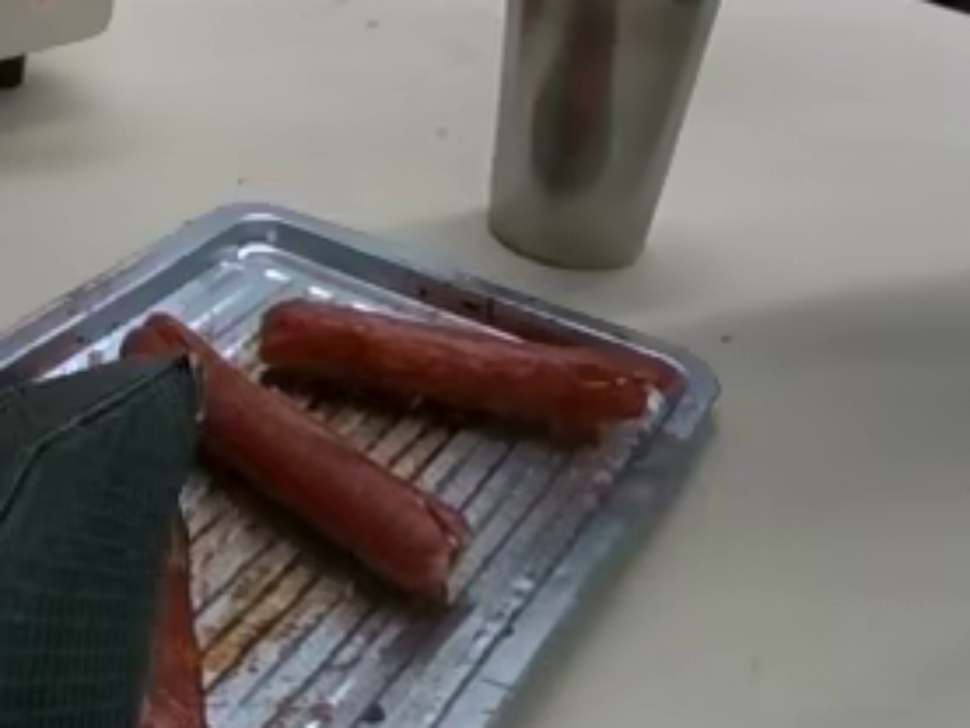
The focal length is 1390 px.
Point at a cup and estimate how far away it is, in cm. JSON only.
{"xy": [604, 89], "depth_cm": 37.5}
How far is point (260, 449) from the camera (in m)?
0.274
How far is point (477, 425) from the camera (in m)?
0.312
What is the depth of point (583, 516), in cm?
28.7
